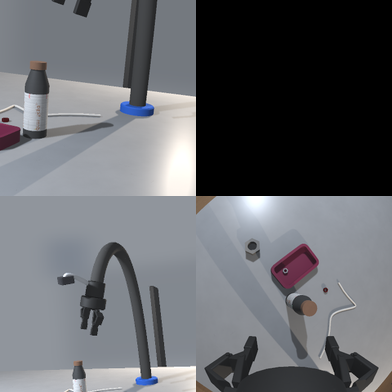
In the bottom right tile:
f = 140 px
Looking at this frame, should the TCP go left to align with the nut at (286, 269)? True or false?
true
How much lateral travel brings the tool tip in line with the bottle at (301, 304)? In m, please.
right 0.020
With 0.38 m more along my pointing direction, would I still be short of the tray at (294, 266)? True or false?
false
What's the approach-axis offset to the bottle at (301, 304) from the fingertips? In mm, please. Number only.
118
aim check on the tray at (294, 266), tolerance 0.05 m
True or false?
false
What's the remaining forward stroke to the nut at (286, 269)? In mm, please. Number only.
242
